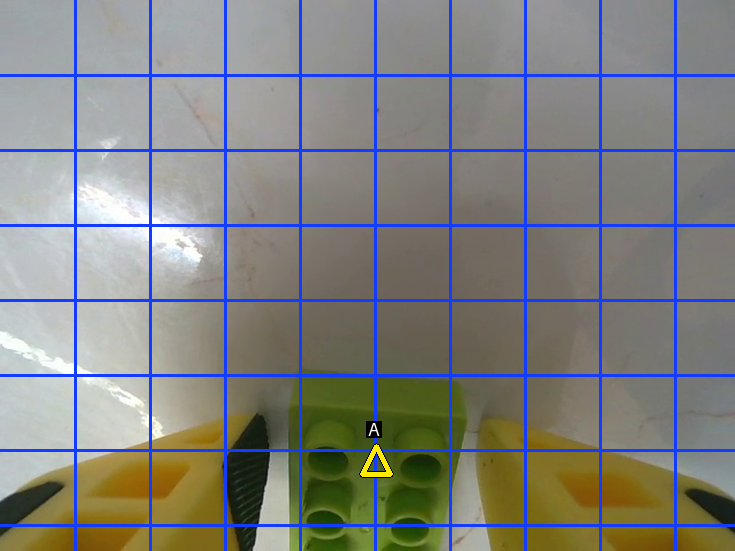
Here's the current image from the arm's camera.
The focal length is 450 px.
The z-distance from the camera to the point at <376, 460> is 8.3 centimetres.
